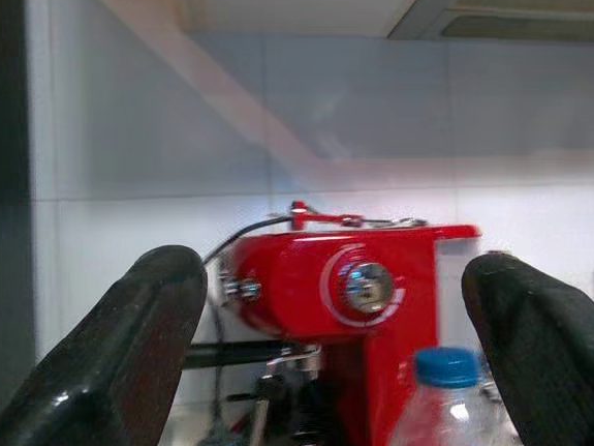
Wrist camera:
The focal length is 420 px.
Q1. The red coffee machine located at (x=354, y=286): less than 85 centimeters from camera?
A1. Yes.

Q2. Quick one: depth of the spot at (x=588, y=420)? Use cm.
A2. Approx. 6.0 centimeters.

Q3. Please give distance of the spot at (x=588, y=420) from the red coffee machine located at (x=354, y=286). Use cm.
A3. Approx. 31.4 centimeters.

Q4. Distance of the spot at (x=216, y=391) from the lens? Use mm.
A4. Approx. 529 millimeters.

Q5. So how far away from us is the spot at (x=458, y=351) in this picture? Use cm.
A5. Approx. 20.6 centimeters.

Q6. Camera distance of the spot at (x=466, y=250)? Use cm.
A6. Approx. 42.3 centimeters.

